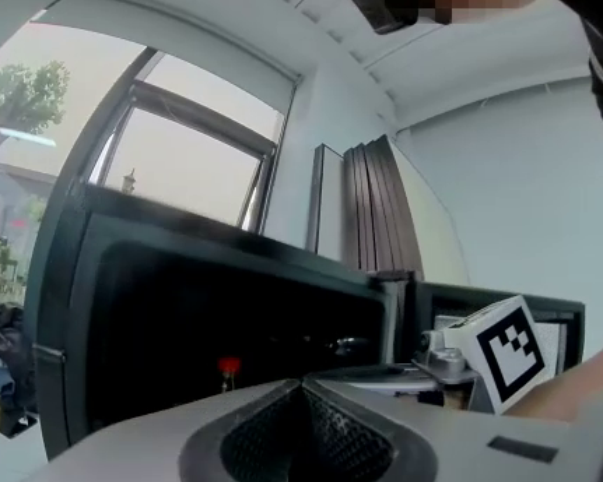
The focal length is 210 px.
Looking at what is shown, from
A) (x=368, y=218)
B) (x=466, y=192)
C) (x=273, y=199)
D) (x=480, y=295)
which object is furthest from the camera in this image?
(x=466, y=192)

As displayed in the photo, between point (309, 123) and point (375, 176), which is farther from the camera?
point (309, 123)

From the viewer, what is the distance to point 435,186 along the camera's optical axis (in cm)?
151.6

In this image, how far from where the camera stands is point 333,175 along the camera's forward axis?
102.3 cm

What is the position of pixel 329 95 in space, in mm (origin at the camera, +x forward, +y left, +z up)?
(1312, -183, 978)

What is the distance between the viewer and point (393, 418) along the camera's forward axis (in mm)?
54

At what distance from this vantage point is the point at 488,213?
1161mm

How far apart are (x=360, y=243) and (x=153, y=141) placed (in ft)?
3.625

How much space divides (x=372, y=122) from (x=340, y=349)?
1846mm

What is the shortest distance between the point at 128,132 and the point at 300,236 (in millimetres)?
996

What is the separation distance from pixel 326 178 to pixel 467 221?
3.485ft

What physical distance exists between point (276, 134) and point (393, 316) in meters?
1.340

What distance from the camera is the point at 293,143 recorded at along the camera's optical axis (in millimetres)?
1159

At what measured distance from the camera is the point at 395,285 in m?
0.279

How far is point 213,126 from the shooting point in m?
1.070

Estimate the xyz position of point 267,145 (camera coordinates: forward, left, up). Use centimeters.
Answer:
(125.7, 19.9, 58.2)

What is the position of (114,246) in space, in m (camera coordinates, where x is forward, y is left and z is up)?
(0.107, 0.117, 0.001)

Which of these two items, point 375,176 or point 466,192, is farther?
point 466,192

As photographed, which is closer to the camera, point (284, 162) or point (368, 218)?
point (368, 218)

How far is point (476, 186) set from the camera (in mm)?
1270

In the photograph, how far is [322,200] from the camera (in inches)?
36.60

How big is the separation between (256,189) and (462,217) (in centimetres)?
137.7

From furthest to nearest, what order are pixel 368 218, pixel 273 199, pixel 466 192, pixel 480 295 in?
1. pixel 466 192
2. pixel 273 199
3. pixel 368 218
4. pixel 480 295
